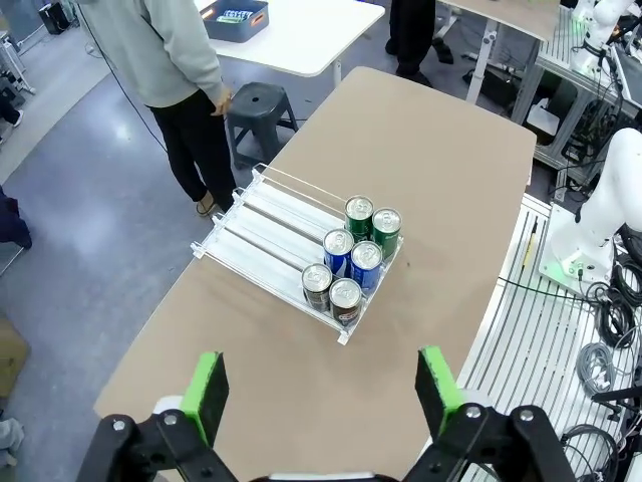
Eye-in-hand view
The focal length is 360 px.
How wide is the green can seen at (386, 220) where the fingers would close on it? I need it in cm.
Maybe 4.6 cm.
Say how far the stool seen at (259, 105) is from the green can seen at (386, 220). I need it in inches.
Straight line: 51.1 in.
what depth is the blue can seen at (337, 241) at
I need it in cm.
60.2 cm.
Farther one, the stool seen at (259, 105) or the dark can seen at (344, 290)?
The stool is further.
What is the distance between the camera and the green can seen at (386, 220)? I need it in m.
I'd estimate 0.615 m.
